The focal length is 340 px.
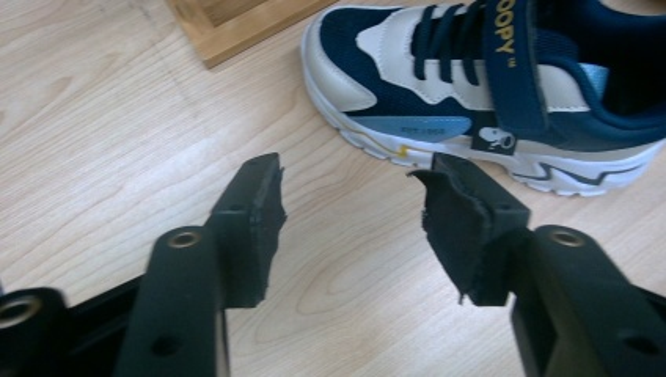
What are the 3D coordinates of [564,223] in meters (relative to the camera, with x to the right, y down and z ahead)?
(0.151, 0.023, 0.222)

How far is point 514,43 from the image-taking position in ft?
0.49

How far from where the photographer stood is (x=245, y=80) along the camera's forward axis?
242mm

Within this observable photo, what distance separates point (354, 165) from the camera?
22.9cm

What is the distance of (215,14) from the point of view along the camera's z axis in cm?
24.8

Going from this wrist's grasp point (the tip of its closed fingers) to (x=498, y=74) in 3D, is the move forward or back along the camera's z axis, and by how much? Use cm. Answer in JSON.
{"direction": "forward", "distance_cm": 4.8}

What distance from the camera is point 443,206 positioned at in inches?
3.90

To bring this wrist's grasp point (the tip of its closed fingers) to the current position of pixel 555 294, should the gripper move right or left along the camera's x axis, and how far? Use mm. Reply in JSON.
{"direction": "right", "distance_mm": 35}

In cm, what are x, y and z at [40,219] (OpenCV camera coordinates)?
(-18.9, 1.9, 21.8)

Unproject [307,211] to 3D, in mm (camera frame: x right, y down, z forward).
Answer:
(-17, 14, 221)

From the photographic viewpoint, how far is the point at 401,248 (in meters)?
0.22

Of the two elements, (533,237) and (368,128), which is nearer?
(533,237)

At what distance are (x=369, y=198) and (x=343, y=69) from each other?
0.08 metres

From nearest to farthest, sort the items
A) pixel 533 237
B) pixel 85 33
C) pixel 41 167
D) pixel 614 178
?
pixel 533 237, pixel 614 178, pixel 41 167, pixel 85 33

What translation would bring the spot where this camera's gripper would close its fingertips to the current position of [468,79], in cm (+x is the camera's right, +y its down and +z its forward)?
(6.4, -5.1, 6.4)

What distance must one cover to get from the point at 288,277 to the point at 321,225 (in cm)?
3.8

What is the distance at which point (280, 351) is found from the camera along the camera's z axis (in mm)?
202

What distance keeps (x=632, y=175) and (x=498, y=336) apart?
0.13 metres

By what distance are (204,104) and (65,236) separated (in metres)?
0.12

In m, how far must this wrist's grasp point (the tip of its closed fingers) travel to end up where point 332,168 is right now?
0.12

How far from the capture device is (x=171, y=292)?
60 millimetres

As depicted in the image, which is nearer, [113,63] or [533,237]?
[533,237]

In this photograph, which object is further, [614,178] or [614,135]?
[614,178]

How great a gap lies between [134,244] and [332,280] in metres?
0.13

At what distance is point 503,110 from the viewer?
162 millimetres

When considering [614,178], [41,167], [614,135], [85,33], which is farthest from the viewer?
[85,33]

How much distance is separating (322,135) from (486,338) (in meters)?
0.16
